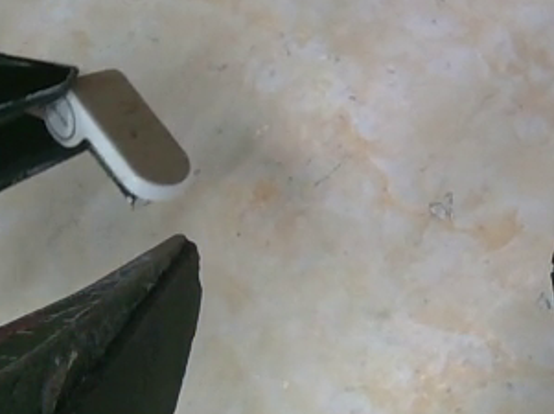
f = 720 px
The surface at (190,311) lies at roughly 15 cm from the camera.
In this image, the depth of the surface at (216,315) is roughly 35 cm.
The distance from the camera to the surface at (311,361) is 32 cm.
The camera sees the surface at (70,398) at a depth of 9 cm.
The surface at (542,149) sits 28 cm from the camera.
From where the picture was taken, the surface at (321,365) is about 32 cm away.
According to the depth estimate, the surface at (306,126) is 34 cm from the camera.
